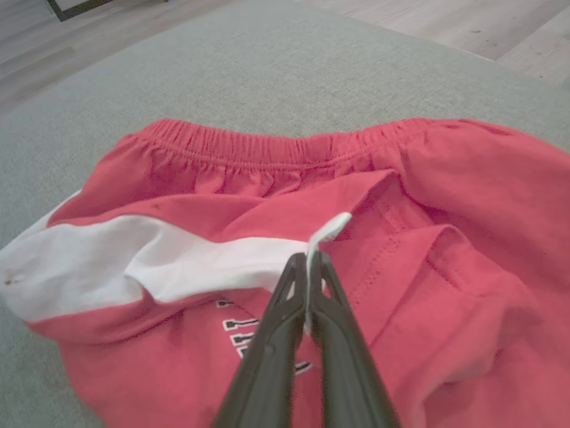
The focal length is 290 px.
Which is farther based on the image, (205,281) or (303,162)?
(303,162)

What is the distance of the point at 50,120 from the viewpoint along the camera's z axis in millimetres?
308

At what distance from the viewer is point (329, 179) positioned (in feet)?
0.481

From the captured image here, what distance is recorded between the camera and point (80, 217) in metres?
0.134

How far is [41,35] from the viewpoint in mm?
1698

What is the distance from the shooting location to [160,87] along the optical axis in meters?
0.298

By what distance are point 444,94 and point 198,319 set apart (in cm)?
22.4

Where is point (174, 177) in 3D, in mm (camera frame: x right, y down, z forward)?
(-53, -17, 146)

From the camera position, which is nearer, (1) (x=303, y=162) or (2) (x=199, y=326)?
(2) (x=199, y=326)

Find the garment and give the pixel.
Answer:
(328, 228)

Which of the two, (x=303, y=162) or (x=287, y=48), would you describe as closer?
(x=303, y=162)

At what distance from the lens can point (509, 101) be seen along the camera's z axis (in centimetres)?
20.2

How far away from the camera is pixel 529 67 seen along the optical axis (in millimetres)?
851

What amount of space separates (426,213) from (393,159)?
29 millimetres

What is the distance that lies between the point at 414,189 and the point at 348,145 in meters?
0.039

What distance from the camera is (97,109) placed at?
0.979ft

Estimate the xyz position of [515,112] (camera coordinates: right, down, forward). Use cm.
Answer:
(15.7, -7.0, 19.1)

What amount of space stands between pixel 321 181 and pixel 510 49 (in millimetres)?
1183
